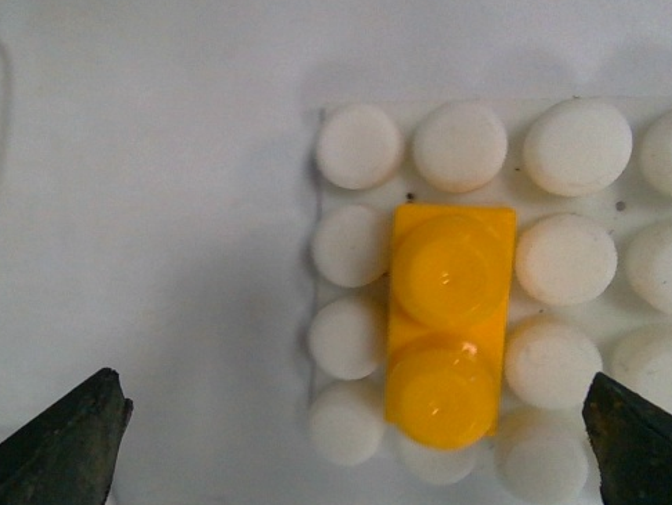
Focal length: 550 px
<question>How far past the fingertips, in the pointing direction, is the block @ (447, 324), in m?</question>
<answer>Around 0.034 metres forward.</answer>
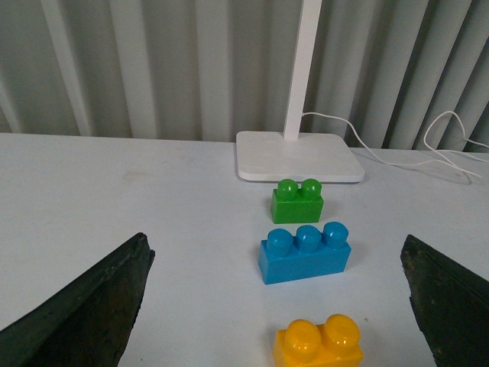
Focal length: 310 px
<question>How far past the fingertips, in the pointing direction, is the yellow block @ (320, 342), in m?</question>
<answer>Around 0.057 metres forward.</answer>
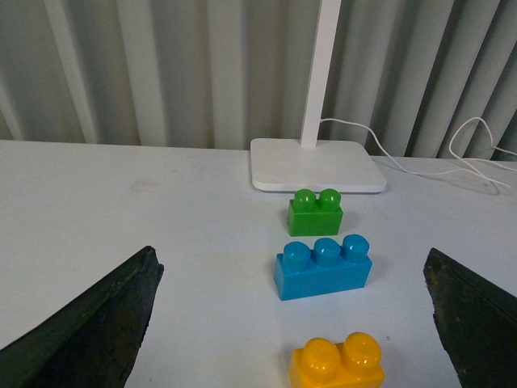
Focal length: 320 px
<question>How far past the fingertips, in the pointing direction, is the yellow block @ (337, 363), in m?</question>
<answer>Around 0.054 metres forward.</answer>
